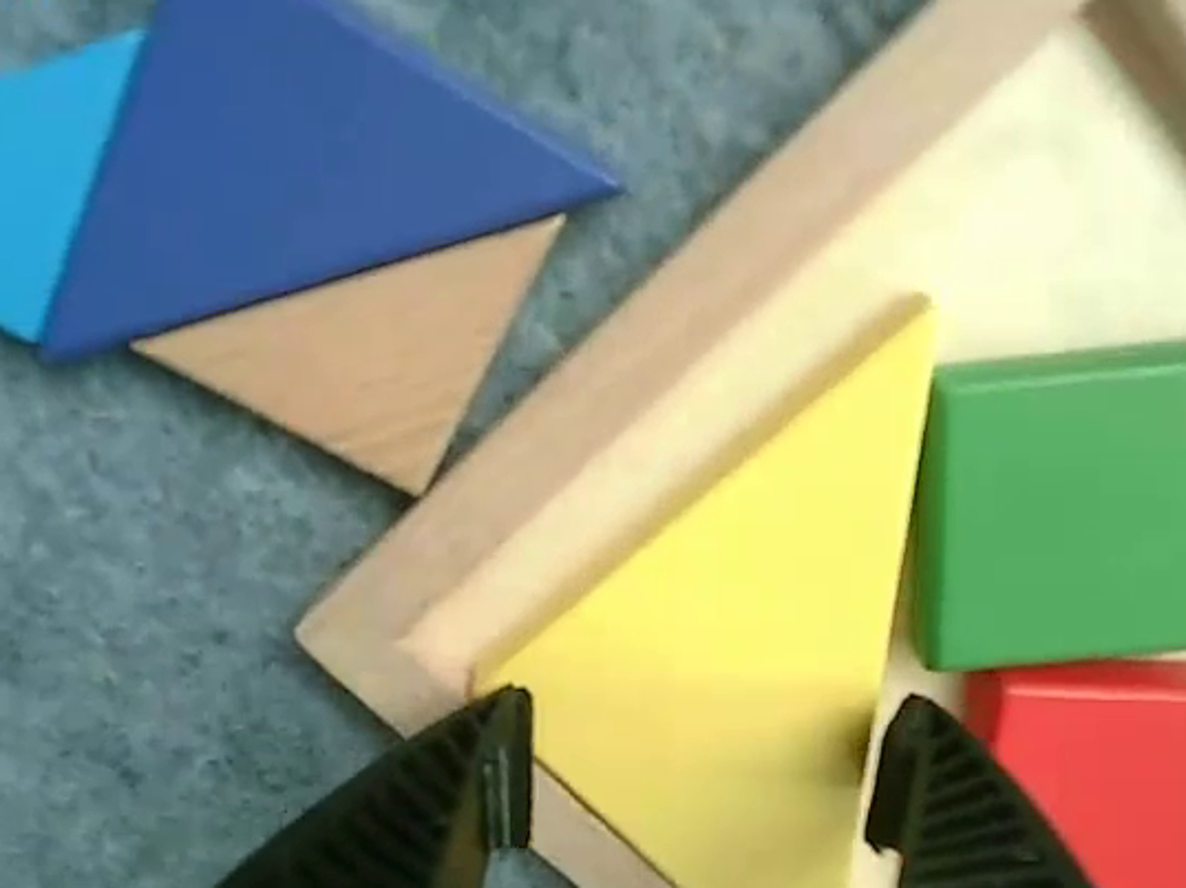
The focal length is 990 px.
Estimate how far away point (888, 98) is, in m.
0.097
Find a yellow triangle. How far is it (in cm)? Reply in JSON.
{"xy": [725, 666], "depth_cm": 11.8}
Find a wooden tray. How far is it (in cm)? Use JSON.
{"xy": [593, 376], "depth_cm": 10.7}
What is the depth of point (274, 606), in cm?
12.6
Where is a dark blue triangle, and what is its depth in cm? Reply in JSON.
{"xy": [286, 155], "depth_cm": 9.9}
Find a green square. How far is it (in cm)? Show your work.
Position in the image: (1089, 498)
Edge pixels: (1080, 353), (1106, 656)
Size in the image = √((1106 − 1080)² + (656 − 353)²) = 304 px
True size ≈ 3.5 cm
Depth = focal length × true size / size in the image = 990 × 3.5 / 304 = 11.4 cm
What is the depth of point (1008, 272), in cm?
11.0
